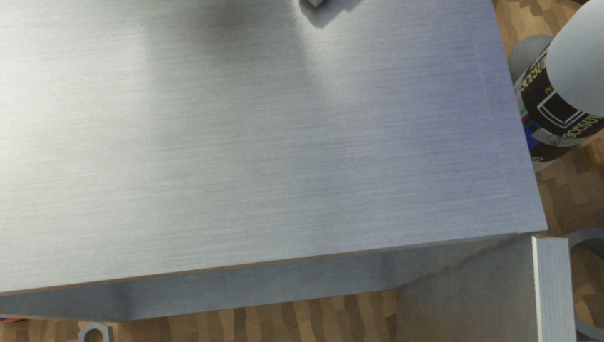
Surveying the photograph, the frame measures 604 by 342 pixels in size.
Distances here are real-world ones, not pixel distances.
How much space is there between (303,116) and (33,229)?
0.368ft

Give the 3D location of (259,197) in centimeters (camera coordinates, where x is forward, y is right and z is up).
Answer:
(21.0, -1.6, -1.0)

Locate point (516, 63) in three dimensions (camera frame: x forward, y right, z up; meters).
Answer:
(0.522, 0.205, 0.104)

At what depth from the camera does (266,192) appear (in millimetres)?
210

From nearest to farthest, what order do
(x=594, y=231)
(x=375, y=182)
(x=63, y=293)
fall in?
(x=375, y=182), (x=63, y=293), (x=594, y=231)

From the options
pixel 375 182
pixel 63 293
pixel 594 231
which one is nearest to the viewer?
pixel 375 182

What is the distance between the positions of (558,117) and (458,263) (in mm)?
177

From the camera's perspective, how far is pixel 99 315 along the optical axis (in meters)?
0.413

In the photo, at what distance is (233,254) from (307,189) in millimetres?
37

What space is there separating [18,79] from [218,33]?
84 mm

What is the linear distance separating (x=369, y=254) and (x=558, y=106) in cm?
20.2

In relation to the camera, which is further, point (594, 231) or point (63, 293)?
point (594, 231)

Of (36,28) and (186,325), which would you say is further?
(186,325)

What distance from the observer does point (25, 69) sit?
225 millimetres

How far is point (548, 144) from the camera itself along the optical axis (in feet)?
1.482

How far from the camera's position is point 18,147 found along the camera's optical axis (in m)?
0.215

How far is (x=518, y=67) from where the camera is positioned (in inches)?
20.45

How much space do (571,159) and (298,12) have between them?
16.06 inches

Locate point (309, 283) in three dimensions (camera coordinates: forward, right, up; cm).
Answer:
(48.9, 0.7, -10.1)

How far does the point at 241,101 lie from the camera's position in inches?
8.70

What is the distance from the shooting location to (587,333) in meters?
0.443

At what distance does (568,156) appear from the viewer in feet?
1.760

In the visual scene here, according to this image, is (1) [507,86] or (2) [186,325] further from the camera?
(2) [186,325]
